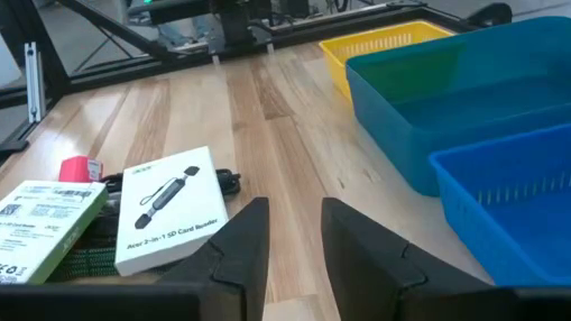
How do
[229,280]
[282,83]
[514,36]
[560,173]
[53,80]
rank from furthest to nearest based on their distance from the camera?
[53,80], [282,83], [514,36], [560,173], [229,280]

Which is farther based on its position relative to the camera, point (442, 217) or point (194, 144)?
point (194, 144)

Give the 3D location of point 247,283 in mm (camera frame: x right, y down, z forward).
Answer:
(-7, 21, 62)

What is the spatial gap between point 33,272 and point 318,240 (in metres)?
0.20

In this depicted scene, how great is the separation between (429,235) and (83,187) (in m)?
0.29

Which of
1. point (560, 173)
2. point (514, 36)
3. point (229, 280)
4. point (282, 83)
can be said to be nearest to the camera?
point (229, 280)

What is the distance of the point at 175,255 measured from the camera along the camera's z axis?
25.9 centimetres

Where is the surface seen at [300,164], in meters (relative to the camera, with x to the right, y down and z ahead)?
(0.014, 0.004, 0.377)

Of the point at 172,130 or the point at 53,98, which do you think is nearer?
the point at 172,130

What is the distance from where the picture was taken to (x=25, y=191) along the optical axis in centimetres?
30.7

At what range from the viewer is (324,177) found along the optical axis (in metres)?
0.35

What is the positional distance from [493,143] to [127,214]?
27.6 centimetres

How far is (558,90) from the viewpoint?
0.42 meters

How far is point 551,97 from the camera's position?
0.42 metres

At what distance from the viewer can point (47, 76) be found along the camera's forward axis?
650 millimetres

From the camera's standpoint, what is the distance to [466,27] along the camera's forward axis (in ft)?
2.04

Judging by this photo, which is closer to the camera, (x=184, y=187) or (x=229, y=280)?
(x=229, y=280)

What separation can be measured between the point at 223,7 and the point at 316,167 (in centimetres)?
43.2

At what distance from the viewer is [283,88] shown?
54.6 cm

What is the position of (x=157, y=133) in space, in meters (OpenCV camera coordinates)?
(-0.174, -0.037, 0.484)

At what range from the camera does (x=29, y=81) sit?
603 millimetres

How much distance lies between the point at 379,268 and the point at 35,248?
0.27 m

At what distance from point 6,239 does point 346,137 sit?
32.3 centimetres
